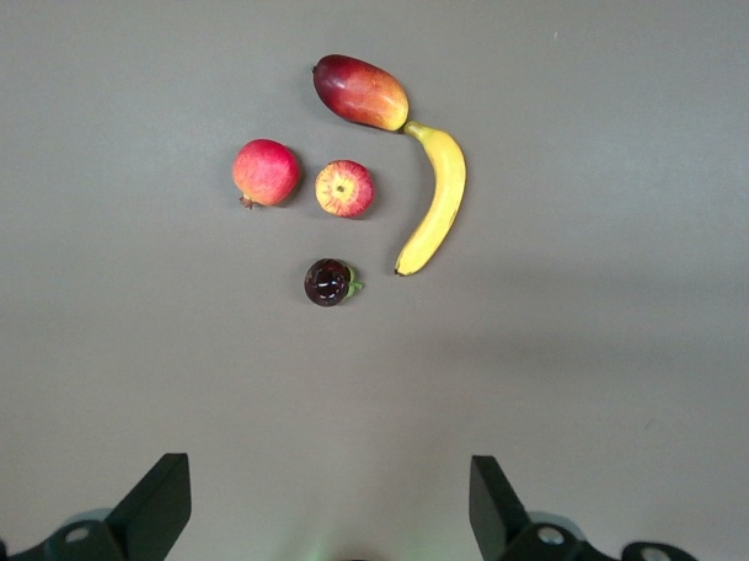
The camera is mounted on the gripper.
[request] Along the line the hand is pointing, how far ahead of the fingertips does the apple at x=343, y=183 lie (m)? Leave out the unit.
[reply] 0.415
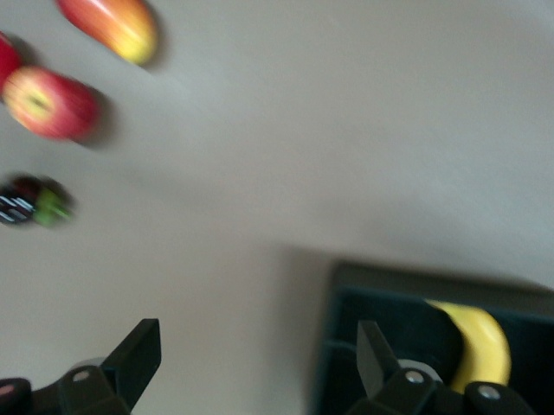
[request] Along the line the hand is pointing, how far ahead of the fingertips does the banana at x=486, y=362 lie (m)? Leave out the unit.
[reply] 0.203
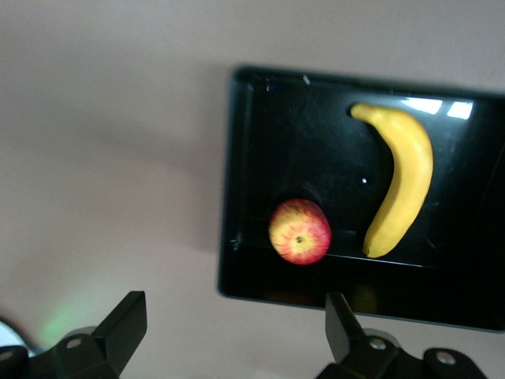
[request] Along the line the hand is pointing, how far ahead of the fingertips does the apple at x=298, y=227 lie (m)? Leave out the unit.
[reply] 0.180
